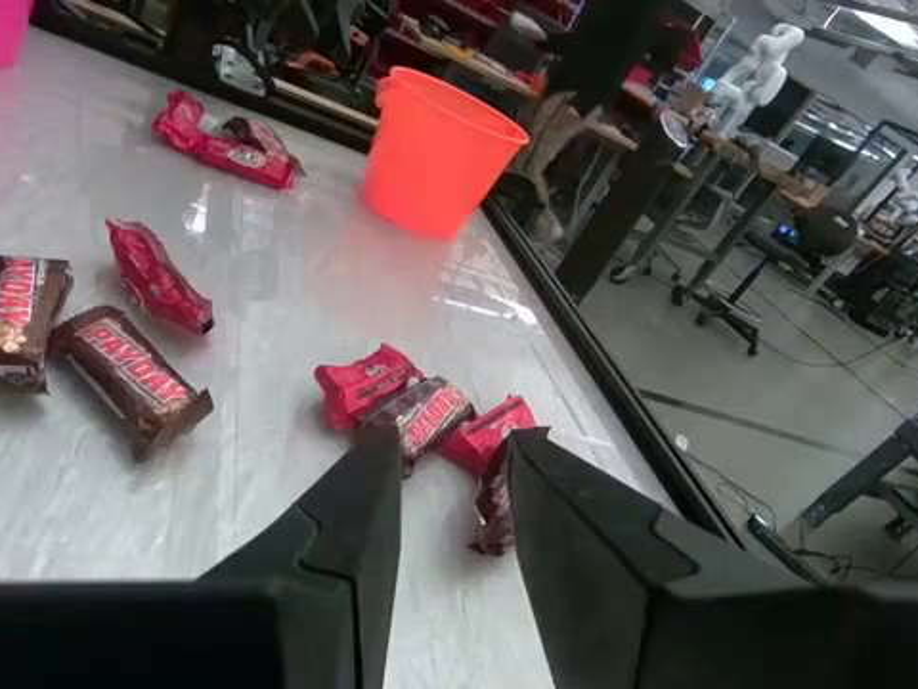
Starting above the brown candy bar seen at (117,360), does the gripper need to move left in the image to reach the red candy bar seen at (354,383)?
no
Tapping the brown candy bar seen at (117,360) on its right edge sends it which way, toward the centre or away from the centre of the image?
away from the centre
